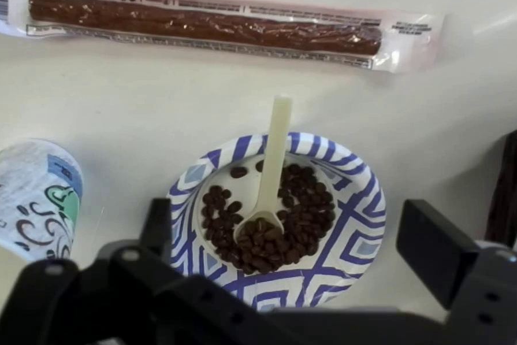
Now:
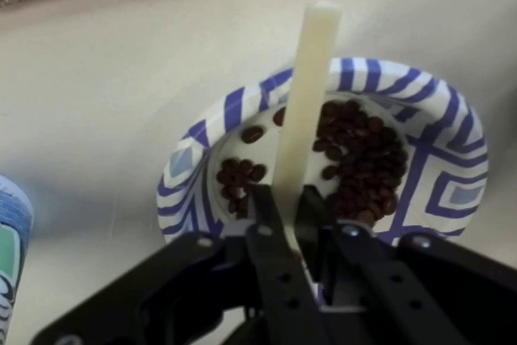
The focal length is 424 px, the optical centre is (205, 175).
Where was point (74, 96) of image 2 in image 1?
[154, 112]
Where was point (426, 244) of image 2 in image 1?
on the gripper
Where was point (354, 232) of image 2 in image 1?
on the gripper
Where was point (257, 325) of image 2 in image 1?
on the gripper
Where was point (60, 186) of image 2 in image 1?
[112, 176]
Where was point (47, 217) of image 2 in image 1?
[89, 198]
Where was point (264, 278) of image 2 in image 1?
on the gripper
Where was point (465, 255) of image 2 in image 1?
on the gripper
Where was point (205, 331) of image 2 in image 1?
on the gripper
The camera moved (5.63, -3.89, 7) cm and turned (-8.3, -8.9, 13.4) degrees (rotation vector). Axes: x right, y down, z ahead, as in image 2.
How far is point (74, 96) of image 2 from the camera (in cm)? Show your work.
Same point in image 1: (154, 112)
Lens distortion: small
With the camera's turn undone = (154, 112) rotated by (8.3, 8.9, -13.4) degrees = (198, 55)
Parallax in x = 198 - 74 = 124 px
Pixels from centre = 198 - 205 = -7 px
Depth = (focal length * move right - pixels from centre * move ahead) / parallax = (424 * 5.63 - (-7) * 7) / 124 = (2387.12 - (-49)) / 124 = 2436.12 / 124 = 19.6 cm
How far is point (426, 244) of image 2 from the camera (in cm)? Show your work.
Same point in image 1: it moves with the camera, so can't triangulate
Depth by eye ~ 11.8 cm
